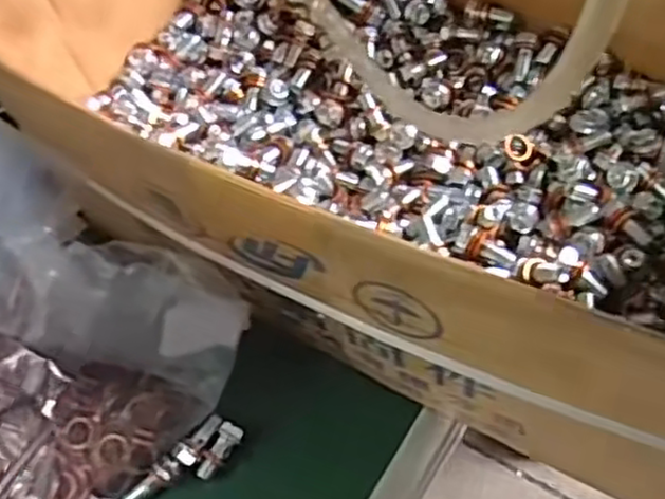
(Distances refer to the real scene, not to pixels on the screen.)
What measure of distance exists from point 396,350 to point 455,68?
19.1 centimetres

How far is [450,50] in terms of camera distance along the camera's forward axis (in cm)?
43.9

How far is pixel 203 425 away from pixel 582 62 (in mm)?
262

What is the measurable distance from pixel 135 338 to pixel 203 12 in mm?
210

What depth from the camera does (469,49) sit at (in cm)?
43.5

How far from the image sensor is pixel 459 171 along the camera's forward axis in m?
0.399

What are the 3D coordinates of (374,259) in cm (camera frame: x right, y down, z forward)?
(1.7, 0.3, 27.5)

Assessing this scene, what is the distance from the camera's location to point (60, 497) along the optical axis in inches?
15.14

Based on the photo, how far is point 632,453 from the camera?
0.304 m

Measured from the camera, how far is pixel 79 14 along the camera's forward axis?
408mm

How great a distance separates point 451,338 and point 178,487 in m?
0.178

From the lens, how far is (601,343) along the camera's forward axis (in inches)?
9.40

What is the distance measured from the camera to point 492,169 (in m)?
0.394

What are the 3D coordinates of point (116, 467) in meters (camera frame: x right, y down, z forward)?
(-0.104, 0.107, 0.392)

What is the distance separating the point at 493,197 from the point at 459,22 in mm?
126

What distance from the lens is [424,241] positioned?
37.1 cm

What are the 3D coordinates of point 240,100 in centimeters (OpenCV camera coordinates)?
(-5.3, -9.0, 45.7)
